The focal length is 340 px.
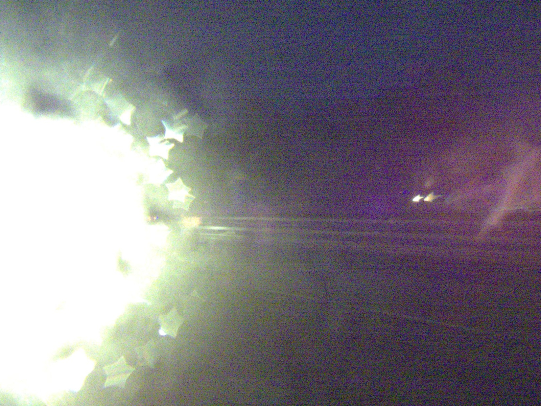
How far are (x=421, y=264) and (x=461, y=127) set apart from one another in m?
33.1

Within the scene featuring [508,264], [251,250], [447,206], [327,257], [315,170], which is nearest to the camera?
[508,264]

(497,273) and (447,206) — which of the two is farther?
(447,206)

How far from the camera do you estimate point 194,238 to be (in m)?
16.8

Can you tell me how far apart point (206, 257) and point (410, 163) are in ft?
94.2

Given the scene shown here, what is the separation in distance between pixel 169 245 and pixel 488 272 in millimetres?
14610

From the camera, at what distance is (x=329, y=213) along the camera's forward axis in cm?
3780

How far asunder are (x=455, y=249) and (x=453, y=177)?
27.2 meters

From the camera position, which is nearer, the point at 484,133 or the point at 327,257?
the point at 327,257

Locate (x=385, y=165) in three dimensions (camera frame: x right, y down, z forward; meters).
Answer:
(14.97, -4.75, 43.47)

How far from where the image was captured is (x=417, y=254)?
31.4 ft

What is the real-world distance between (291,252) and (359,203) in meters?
23.1

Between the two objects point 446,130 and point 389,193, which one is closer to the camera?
point 446,130

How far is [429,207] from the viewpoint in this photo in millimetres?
37074

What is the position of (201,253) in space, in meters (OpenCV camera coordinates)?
(-2.96, 2.11, 14.53)

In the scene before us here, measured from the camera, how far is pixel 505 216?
32.1 feet

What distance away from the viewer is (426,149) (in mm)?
37423

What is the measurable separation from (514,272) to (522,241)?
0.80m

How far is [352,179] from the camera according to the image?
3787cm

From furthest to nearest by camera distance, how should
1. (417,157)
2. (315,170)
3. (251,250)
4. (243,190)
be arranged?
(315,170) > (243,190) > (417,157) > (251,250)

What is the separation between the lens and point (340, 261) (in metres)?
11.3

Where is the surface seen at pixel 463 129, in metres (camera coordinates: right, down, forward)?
(21.01, -7.73, 36.38)

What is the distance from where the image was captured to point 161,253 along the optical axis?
14875mm
